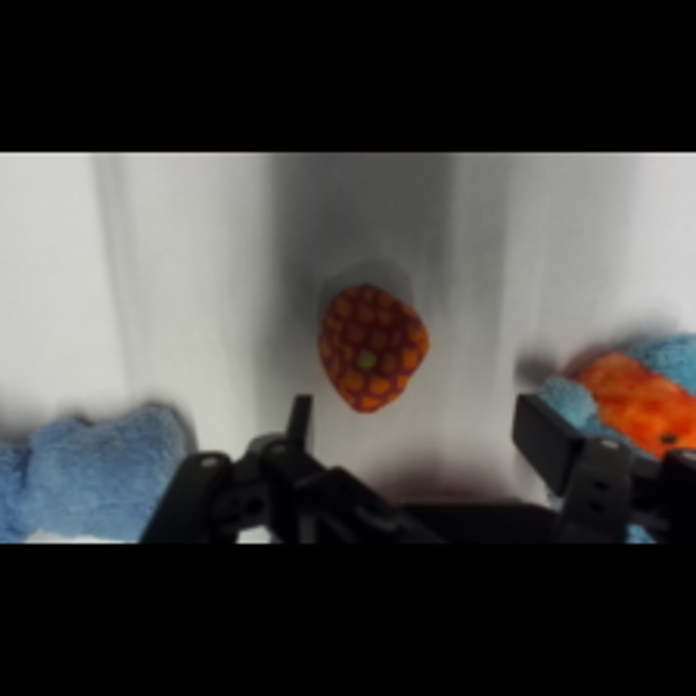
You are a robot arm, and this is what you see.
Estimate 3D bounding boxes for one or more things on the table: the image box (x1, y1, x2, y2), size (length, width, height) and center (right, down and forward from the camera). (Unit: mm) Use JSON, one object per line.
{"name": "orange patterned toy", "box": [320, 286, 429, 413], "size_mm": [63, 55, 53], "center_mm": [9, -3, 222]}

